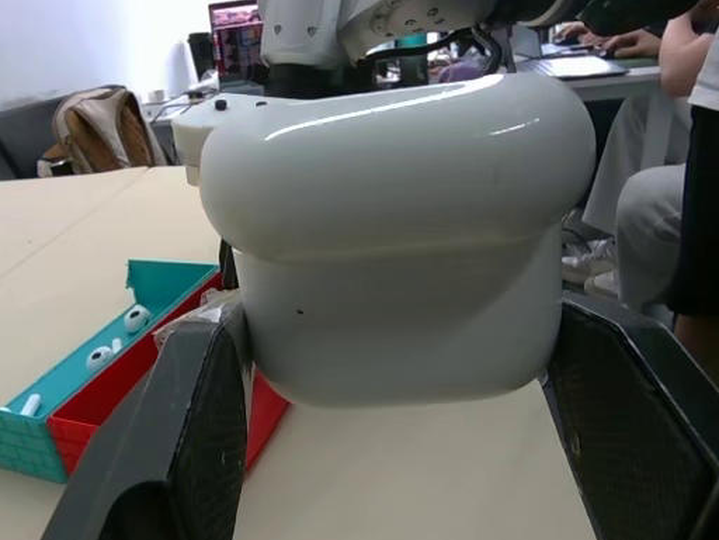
Find the depth of the spot at pixel 330,65. Give it in centimeters. Just the number. 28.4
How far away does the spot at pixel 384,342 sit from the point where this was shot? Give it in centimeters. Just the number. 8.8
Is the gap between the camera and the white case seen at 402,232 smaller than 16 cm? (Y/N) Y
How far from the camera would you say the spot at pixel 437,239 is? Give it in centimeters. Just the number. 7.6
what depth is the spot at pixel 421,369 at
Give it in centimeters. Just the number. 8.9
I'm wondering how far the spot at pixel 282,149 is from the white case seen at 402,232. Give it in centimeters. Just the number. 1.9
Report the depth value at the spot at pixel 282,149. Give it in centimeters. Just the number. 7.1
Tell me which of the spot at pixel 316,10 and the spot at pixel 409,291 sits nearer to the lens. spot at pixel 409,291
